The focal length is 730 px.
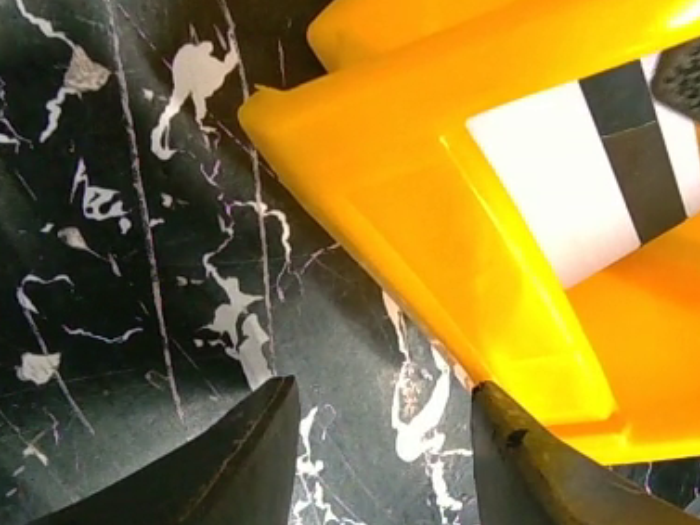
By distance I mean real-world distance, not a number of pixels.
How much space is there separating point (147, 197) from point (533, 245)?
0.214 ft

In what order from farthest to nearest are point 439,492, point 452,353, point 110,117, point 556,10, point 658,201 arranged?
point 439,492
point 658,201
point 452,353
point 110,117
point 556,10

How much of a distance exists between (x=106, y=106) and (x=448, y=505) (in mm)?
152

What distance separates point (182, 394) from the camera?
0.469 feet

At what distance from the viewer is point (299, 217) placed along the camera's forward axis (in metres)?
0.144

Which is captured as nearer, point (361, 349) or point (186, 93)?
point (186, 93)

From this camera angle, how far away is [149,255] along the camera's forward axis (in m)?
0.129

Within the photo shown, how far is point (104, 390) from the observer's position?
13.3 cm

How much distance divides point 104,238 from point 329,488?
8.9 centimetres

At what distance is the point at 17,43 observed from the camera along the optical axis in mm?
106

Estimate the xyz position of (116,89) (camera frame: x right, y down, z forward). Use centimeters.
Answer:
(-3.6, -2.7, 11.6)

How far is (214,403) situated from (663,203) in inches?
4.41

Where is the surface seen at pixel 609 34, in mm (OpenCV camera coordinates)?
(28, -25, 77)

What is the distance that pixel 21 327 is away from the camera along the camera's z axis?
0.394 feet

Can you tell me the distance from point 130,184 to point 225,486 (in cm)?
5.7

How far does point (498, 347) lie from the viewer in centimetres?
13.7

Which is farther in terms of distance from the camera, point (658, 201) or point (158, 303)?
point (658, 201)

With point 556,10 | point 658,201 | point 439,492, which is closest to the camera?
point 556,10

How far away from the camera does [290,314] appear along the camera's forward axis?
15.2cm

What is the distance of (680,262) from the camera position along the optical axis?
0.568 feet

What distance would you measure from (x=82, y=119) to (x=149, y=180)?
0.015 meters

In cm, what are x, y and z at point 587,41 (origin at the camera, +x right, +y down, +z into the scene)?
(2.6, -2.4, 7.9)
